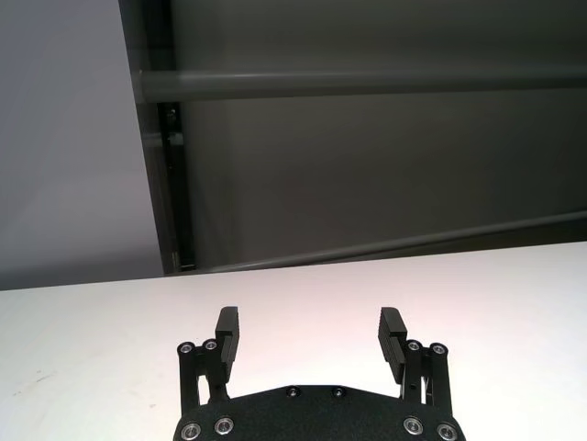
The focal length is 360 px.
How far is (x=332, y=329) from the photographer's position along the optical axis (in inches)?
13.50

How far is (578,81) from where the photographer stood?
781 mm

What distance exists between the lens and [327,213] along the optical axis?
947mm

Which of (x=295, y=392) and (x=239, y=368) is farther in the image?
(x=239, y=368)

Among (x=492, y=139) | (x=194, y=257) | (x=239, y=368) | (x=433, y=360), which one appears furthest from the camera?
(x=492, y=139)

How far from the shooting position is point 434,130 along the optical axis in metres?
0.955

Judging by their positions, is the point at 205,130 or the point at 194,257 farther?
the point at 194,257

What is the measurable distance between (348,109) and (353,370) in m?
0.701

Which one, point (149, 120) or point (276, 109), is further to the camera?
point (276, 109)

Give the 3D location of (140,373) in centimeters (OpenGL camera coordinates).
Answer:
(-12.3, -12.6, -29.3)

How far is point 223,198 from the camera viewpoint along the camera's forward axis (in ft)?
2.823

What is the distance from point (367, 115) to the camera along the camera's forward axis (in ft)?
2.908

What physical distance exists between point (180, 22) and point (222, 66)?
0.117 meters

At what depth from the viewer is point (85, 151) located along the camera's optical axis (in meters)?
0.426

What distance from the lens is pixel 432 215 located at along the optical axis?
1.046 metres

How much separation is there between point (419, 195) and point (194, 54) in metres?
0.680

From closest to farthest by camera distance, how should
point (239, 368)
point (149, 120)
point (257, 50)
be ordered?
point (239, 368) < point (149, 120) < point (257, 50)

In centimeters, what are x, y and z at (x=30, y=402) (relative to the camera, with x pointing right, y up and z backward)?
(-19.4, -13.7, -26.6)

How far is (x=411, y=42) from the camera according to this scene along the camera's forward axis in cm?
87.4

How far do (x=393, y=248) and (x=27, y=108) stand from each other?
70.4cm

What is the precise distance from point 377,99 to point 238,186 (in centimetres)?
40.0

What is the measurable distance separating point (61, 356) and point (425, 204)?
93.8cm

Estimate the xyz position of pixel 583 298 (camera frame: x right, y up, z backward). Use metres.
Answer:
(0.315, -0.084, -0.382)
